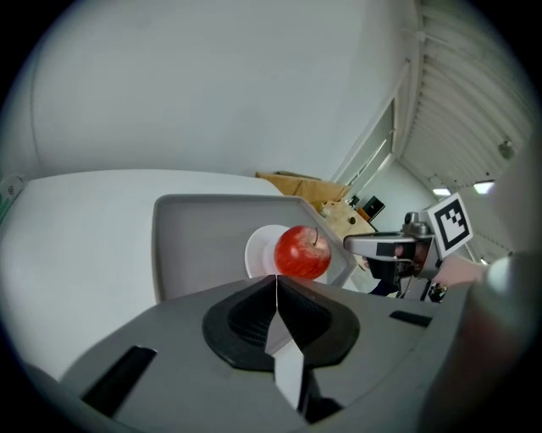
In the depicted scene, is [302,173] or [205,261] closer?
[205,261]

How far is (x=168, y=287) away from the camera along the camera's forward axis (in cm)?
11.0

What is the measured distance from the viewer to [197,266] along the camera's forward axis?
148 millimetres

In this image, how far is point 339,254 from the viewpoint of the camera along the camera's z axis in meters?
0.311

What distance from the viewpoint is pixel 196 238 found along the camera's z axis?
174 millimetres

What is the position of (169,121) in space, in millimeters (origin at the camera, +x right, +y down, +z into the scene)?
(-319, -291, 277)

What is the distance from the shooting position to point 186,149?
376mm

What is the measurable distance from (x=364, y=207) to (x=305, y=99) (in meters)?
4.930

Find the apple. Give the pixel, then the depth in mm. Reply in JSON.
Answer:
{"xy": [302, 251], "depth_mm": 145}

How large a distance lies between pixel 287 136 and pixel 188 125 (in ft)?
1.512

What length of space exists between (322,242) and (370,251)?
86mm

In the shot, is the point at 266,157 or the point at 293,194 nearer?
the point at 266,157

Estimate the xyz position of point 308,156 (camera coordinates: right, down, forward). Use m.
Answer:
(0.247, -0.406, 0.816)

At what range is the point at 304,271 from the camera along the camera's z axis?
14.4 cm

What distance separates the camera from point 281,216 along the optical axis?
317 mm

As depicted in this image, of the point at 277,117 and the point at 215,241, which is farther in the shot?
the point at 277,117

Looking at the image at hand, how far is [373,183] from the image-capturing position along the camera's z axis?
3708 mm

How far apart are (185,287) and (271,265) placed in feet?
0.420
